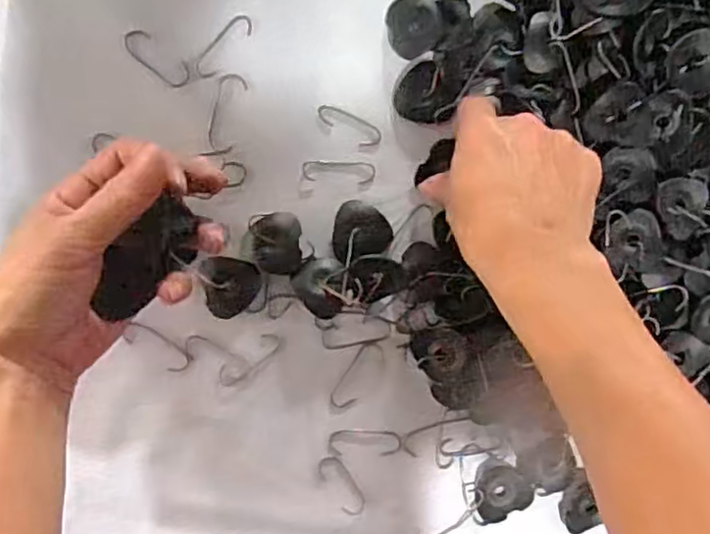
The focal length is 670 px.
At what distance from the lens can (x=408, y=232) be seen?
40.8cm

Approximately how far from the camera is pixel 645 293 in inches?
15.46

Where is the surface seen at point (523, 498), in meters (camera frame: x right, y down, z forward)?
(0.106, 0.146, 0.425)

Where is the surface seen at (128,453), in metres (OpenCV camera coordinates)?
(-0.132, 0.109, 0.394)

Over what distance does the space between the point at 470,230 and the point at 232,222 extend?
14.7 cm

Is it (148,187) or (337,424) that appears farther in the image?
(337,424)

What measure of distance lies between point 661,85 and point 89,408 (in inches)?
14.68

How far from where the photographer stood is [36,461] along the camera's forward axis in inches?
11.18

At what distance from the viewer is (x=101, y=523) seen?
0.39m

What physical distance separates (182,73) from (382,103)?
0.12 meters

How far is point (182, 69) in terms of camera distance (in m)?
0.39

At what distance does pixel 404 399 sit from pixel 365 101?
181 millimetres

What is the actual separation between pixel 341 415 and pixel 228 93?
0.20 m

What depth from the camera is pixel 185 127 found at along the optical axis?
389 millimetres

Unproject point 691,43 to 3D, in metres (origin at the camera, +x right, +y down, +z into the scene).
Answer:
(0.187, -0.124, 0.375)

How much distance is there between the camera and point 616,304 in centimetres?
28.7

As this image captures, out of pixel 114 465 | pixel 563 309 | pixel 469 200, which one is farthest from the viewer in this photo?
pixel 114 465

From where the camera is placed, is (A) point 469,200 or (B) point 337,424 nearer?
(A) point 469,200

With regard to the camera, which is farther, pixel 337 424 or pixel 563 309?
pixel 337 424

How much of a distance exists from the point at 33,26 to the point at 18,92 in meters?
0.04

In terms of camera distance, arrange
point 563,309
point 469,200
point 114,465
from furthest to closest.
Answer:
point 114,465
point 469,200
point 563,309

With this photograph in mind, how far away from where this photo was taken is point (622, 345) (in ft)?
0.89

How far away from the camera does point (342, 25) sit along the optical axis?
0.40 metres
